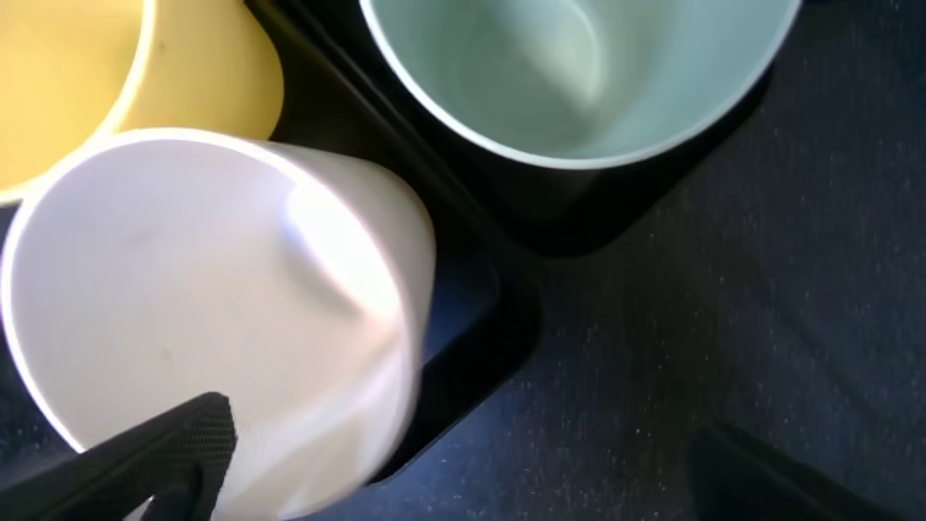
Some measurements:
How much reach is still needed along the approach axis to get level with the green cup near (x=576, y=84) (centimeters)?
=> About 10.5 cm.
How much reach is still needed along the approach axis to get level with the yellow cup near (x=165, y=65) (centimeters)?
=> About 1.8 cm.
Is the gripper pointing at the green cup near (x=576, y=84) tightly enough, meaning within 3.9 cm? Return a boolean.
=> false
